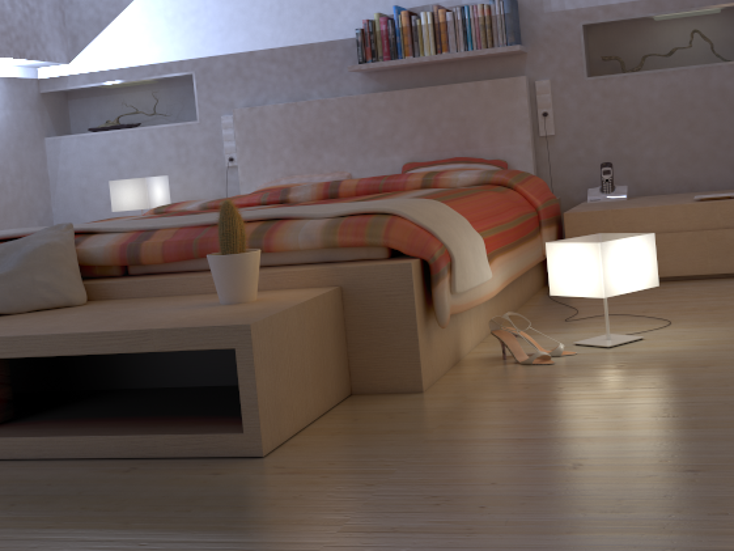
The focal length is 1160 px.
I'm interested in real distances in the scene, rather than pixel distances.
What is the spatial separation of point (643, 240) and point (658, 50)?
277cm

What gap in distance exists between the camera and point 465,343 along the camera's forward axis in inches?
146

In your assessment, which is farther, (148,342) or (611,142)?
(611,142)

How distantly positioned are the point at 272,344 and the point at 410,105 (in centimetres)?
356

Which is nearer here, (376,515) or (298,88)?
(376,515)

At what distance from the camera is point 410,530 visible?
2.06 m

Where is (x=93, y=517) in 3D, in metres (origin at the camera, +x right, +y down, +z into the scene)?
(-0.54, 0.47, 2.31)

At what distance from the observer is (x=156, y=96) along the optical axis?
22.9ft

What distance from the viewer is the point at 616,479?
7.35 ft

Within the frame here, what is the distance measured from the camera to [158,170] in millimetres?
6704

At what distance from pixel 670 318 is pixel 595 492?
1.99 meters

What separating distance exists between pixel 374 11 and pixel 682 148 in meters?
1.77

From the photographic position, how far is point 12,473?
8.96 ft

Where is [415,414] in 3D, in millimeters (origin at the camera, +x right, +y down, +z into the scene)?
(121, 347, 2948)

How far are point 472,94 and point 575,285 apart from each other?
2.59 meters

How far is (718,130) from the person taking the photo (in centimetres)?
576

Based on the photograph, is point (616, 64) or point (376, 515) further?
point (616, 64)

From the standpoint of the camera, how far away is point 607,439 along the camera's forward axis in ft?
8.33

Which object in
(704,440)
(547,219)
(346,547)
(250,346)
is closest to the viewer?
(346,547)

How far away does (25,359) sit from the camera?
345 centimetres

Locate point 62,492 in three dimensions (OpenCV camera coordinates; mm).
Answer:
(-655, 465, 2518)

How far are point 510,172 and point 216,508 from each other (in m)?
3.10

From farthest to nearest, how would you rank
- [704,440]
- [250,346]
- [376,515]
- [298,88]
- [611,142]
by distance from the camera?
[298,88] > [611,142] > [250,346] > [704,440] > [376,515]
